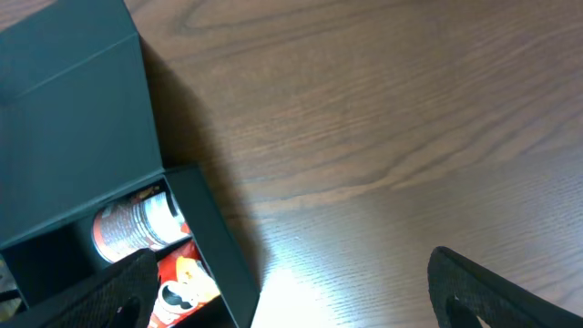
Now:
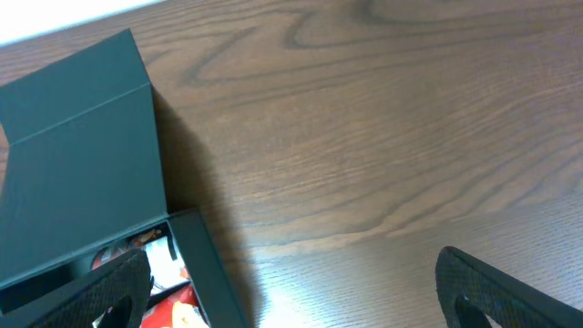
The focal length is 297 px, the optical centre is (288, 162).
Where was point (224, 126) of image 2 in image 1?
[219, 77]
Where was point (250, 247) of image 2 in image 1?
[252, 203]
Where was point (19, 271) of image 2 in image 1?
[21, 230]
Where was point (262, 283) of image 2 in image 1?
[266, 238]
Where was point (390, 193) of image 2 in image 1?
[396, 144]
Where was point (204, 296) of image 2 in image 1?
[207, 252]
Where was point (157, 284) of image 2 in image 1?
[158, 240]
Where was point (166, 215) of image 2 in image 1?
[162, 170]
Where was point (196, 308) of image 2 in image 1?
[199, 262]
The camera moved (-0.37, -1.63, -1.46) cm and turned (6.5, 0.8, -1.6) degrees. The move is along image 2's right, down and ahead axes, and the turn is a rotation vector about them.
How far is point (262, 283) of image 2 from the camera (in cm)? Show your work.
Same point in image 1: (266, 238)
Lens distortion: small
With the camera's turn undone = (266, 238) rotated by (-6.5, -0.8, 1.6) degrees = (258, 275)
Shift in y = 275 − 283 = -8 px, too small to triangulate
Depth ≈ 35.7 cm
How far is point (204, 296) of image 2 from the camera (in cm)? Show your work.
Same point in image 1: (207, 252)
Lens distortion: small
With the camera's turn undone = (207, 252) rotated by (-6.5, -0.8, 1.6) degrees = (196, 288)
Shift in x = 196 − 204 = -8 px, too small to triangulate
Depth ≈ 28.8 cm
